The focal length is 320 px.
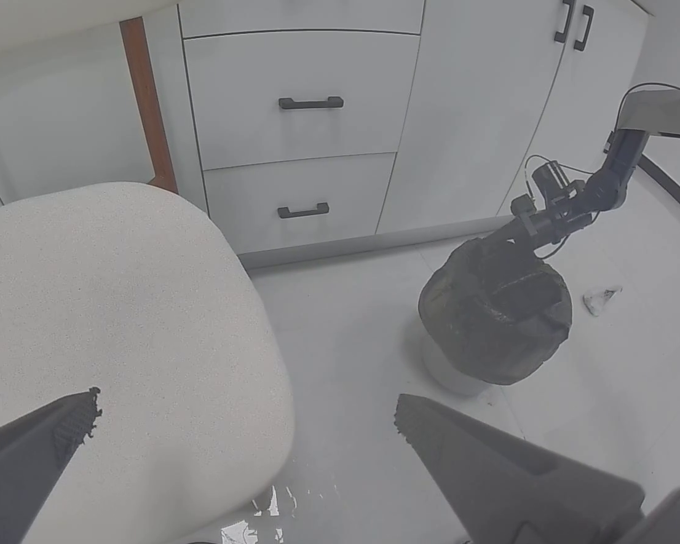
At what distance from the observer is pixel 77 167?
15.20 inches

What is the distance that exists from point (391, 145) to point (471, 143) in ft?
0.68

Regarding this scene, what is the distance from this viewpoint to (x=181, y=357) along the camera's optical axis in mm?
187

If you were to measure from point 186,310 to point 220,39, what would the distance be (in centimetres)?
38.0

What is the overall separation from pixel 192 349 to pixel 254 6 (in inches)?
17.17

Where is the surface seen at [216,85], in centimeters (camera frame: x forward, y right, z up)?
(39.7, -16.8, 27.6)

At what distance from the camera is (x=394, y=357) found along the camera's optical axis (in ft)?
2.31

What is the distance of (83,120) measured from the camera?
0.34 meters

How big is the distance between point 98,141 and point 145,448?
1.531 feet

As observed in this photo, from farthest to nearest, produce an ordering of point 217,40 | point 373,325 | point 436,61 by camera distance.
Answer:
point 373,325
point 436,61
point 217,40

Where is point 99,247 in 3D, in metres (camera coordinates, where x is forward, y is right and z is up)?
(0.233, -0.213, 0.020)

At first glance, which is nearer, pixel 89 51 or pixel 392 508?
pixel 89 51

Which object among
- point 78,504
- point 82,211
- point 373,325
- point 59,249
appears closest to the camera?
point 78,504

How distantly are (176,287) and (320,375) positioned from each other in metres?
0.47

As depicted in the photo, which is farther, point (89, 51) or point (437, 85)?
point (437, 85)

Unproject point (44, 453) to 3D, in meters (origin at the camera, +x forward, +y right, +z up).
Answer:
(0.051, -0.069, -0.049)

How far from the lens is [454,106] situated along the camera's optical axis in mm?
584

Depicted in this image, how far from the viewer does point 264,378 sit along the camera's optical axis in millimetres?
197

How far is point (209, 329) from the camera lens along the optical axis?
20.7 cm

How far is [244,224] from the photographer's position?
61.6cm

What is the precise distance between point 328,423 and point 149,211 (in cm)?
49.3

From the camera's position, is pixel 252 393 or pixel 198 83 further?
pixel 198 83

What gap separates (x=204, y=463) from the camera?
5.95 inches
